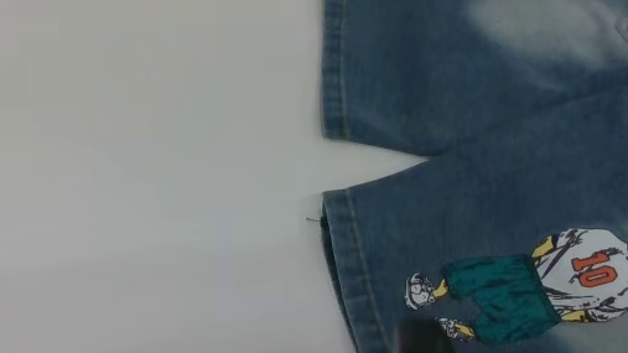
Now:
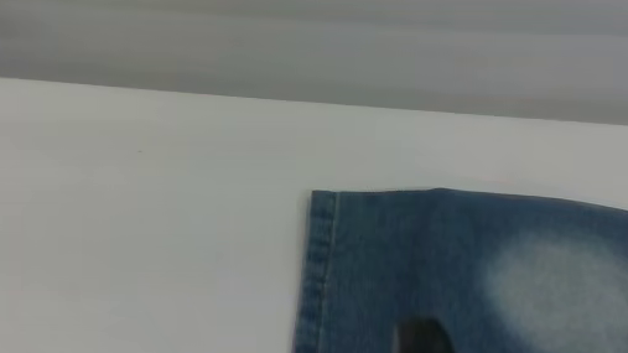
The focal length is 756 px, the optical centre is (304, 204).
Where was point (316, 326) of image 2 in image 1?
[337, 55]
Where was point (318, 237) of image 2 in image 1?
[333, 1]
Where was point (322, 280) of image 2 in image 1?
[339, 28]
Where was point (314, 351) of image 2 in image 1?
[337, 70]
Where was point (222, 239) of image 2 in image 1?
[257, 11]
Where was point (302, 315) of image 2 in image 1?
[326, 49]
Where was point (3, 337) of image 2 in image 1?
[102, 82]
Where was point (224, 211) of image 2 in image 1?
out of view
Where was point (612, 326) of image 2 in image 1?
[575, 28]
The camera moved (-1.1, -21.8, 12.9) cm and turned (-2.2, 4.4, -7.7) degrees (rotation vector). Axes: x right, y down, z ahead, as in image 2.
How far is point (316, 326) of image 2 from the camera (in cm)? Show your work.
In image 1: (337, 55)
Lens distortion: small
With the camera's turn undone = (337, 55) rotated by (2.2, -4.4, 7.7) degrees = (301, 27)
Disparity in y = 27 - 326 = -299 px
Pixels from centre = 27 - 204 = -177 px
Depth = (focal length * move down - pixels from centre * move ahead) / disparity = (756 * (-21.8) - (-177) * 12.9) / (-299) = (-16480.8 - (-2283.3)) / (-299) = -14197.5 / (-299) = 47.5 cm
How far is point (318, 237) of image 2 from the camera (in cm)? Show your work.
In image 1: (333, 1)
Lens distortion: small
With the camera's turn undone = (333, 1) rotated by (2.2, -4.4, 7.7) degrees = (304, -28)
Disparity in y = -28 - 237 = -265 px
Pixels from centre = -28 - 204 = -232 px
Depth = (focal length * move down - pixels from centre * move ahead) / disparity = (756 * (-21.8) - (-232) * 12.9) / (-265) = (-16480.8 - (-2992.8)) / (-265) = -13488 / (-265) = 50.9 cm
